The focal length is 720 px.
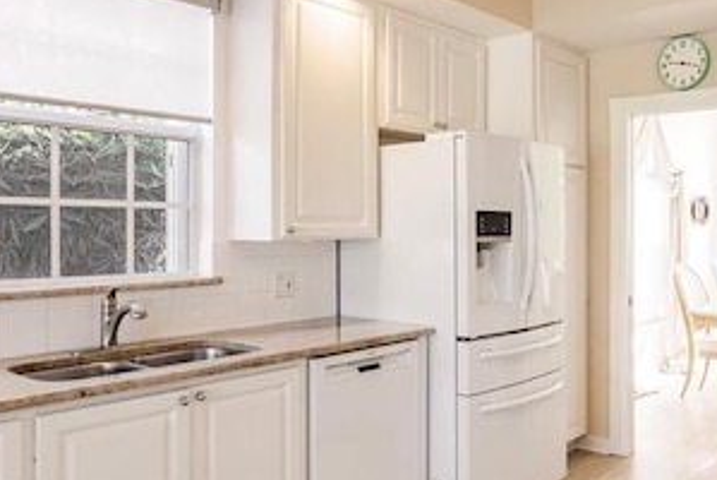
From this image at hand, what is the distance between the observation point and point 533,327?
11.0 ft

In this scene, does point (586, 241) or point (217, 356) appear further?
point (586, 241)

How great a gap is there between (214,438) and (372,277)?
1.22 m

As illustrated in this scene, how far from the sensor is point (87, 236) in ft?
9.58

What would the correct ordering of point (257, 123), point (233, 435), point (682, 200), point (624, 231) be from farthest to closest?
point (682, 200) → point (624, 231) → point (257, 123) → point (233, 435)

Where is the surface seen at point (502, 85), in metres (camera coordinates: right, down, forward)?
(0.80, -0.85, 3.86)

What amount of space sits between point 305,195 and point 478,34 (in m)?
1.44

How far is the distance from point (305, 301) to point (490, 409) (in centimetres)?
101

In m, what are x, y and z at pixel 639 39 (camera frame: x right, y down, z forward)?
(1.57, -1.12, 3.80)

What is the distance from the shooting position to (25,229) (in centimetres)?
277

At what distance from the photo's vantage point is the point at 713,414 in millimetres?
4734

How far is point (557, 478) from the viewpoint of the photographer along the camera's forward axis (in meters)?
3.54

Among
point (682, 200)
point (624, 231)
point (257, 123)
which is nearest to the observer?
point (257, 123)

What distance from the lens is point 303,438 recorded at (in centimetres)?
274

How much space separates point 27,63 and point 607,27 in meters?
2.64

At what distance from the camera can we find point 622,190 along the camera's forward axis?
13.0 ft

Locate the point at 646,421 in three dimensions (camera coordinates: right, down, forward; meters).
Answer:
(1.98, 1.25, 4.69)

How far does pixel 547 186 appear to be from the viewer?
11.2ft

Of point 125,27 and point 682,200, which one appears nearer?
point 125,27

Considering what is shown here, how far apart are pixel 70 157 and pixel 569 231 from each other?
8.24 ft

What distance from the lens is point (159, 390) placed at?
2348 millimetres

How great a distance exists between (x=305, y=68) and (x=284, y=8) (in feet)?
0.83

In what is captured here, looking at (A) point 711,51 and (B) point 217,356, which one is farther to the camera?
(A) point 711,51
